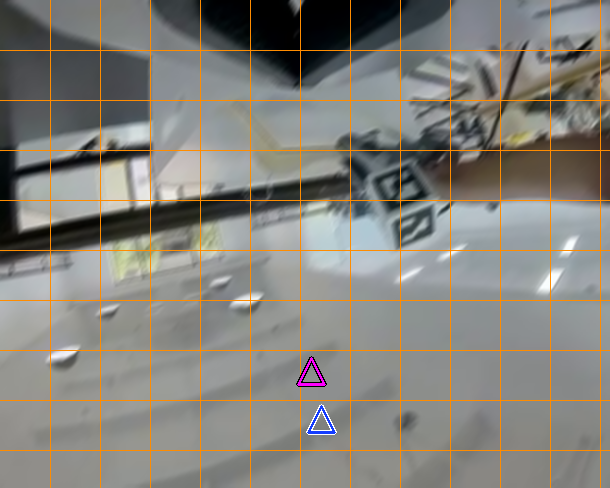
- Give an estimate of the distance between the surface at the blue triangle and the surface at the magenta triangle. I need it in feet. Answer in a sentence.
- I'd say 3.4 feet.
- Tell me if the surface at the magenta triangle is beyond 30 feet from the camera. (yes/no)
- no
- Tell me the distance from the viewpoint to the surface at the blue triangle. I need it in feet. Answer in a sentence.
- It's roughly 10.4 feet from the lens.
